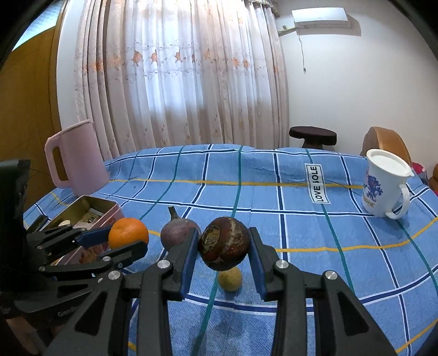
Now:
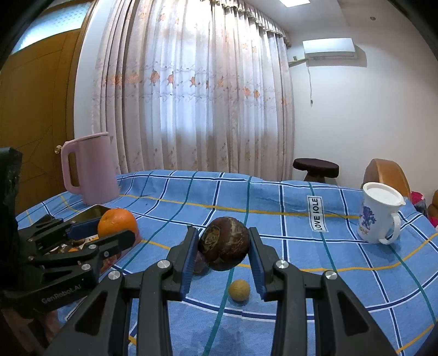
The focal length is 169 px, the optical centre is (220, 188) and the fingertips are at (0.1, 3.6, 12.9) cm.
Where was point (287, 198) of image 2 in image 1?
[283, 166]
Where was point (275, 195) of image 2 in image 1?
[269, 164]
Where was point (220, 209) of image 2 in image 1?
[210, 183]
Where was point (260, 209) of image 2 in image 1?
[254, 181]
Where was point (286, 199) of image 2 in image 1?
[282, 168]
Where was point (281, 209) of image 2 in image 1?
[277, 180]
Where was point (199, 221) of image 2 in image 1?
[188, 199]
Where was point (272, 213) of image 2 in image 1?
[267, 184]
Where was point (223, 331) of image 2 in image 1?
[214, 327]
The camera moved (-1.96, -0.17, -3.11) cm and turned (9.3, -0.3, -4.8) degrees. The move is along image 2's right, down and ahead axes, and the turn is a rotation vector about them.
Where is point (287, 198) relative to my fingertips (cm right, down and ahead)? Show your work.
Same point in image 1: (283, 166)
Lens distortion: small
Corrected for the turn = (283, 166) rotated by (-9.3, 0.3, 4.8) degrees = (284, 199)
Parallax in x = 284 − 287 = -3 px, too small to triangulate
Depth ≈ 35.0 cm
Right of the camera ≈ 14.6 cm
Down from the camera ≈ 2.1 cm
Offset = (right, down, depth) − fingertips = (14.6, 2.1, 35.0) − (0.1, 3.6, 12.9) = (14.5, -1.5, 22.1) cm
Between the fingers? no
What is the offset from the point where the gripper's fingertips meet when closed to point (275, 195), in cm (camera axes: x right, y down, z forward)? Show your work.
Same point in image 1: (269, 164)
Lens distortion: small
Corrected for the turn = (269, 164) rotated by (-9.3, 0.3, 4.8) degrees = (270, 196)
Parallax in x = 270 − 275 = -5 px, too small to triangulate
Depth ≈ 36.1 cm
Right of the camera ≈ 12.2 cm
Down from the camera ≈ 1.5 cm
Offset = (right, down, depth) − fingertips = (12.2, 1.5, 36.1) − (0.1, 3.6, 12.9) = (12.1, -2.1, 23.2) cm
Between the fingers? no
